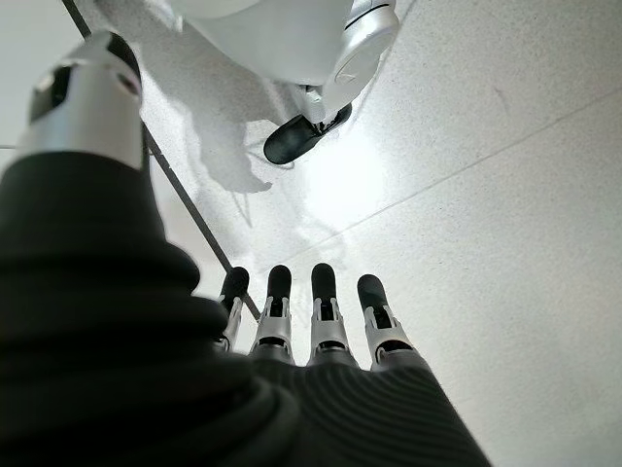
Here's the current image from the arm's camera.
<question>Checking: how far is the surface at (481, 323) from my camera right now, in cm? Return JSON.</question>
<answer>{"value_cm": 65.0}</answer>
<question>Which is closest to the camera between the surface at (230, 84) and the surface at (376, 18)? Return JSON.</question>
<answer>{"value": "surface at (376, 18)"}</answer>
<question>Guess how far the surface at (318, 158) is from the lens. [cm] Return JSON.</question>
<answer>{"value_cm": 60.9}</answer>
<question>What depth would a depth sensor at the camera report for the surface at (443, 96), in cm? Return JSON.</question>
<answer>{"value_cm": 59.3}</answer>
<question>Between the surface at (220, 149) and the surface at (577, 427), how far is it, in cm? Return JSON.</question>
<answer>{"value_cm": 97.6}</answer>
<question>Find the distance between the surface at (577, 427) and the camera. [cm] Return JSON.</question>
<answer>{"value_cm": 67.6}</answer>
<question>Estimate how far from the lens the surface at (220, 149) is. [cm] Return JSON.</question>
<answer>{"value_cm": 60.7}</answer>
